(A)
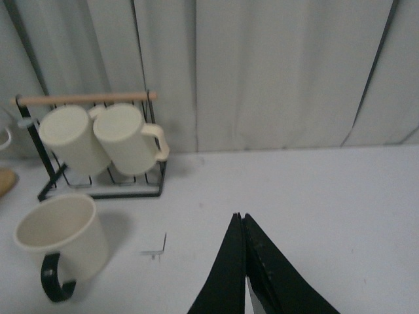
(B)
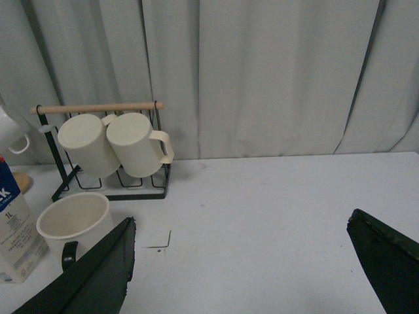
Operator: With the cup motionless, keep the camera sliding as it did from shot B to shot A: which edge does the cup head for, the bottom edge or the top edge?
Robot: The bottom edge
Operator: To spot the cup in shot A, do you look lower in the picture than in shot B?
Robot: Yes
